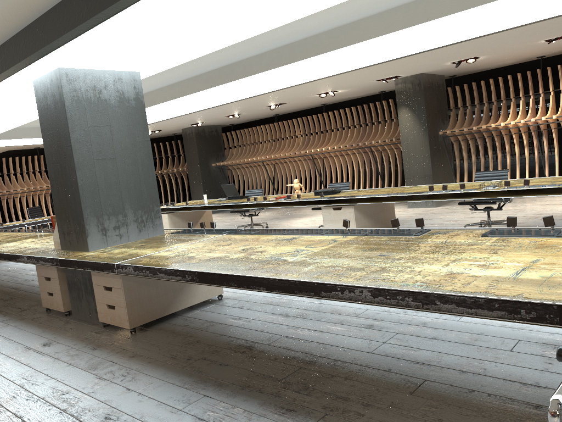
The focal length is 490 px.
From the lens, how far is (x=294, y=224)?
10.4 meters

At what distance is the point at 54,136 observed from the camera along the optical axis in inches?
193

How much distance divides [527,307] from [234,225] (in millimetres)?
10066

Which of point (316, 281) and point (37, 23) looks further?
point (37, 23)

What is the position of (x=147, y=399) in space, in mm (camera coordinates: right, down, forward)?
(-849, 1247, 3091)

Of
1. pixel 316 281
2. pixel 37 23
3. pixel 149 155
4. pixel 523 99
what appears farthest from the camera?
pixel 523 99

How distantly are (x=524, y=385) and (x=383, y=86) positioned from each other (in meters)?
9.50

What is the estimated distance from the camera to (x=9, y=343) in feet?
15.2

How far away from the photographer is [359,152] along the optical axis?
12.7m

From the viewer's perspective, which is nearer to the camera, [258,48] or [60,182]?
[60,182]

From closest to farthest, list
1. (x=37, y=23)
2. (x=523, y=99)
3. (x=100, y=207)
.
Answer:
(x=37, y=23)
(x=100, y=207)
(x=523, y=99)

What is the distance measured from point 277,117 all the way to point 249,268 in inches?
580

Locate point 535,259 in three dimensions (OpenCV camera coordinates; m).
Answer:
(1.26, 0.28, 2.41)

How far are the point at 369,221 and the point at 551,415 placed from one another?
5880 millimetres

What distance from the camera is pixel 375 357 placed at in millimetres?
3260

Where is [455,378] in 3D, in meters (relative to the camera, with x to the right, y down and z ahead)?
(1.02, 1.03, 2.83)

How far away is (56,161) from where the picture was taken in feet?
16.3

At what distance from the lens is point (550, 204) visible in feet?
28.4

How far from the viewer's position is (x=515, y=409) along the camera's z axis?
244 cm

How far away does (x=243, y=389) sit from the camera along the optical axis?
10.00 feet

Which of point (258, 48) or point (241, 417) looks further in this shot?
point (258, 48)

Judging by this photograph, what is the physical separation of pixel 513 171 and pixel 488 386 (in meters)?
15.5

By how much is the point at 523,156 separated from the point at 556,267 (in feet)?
52.2
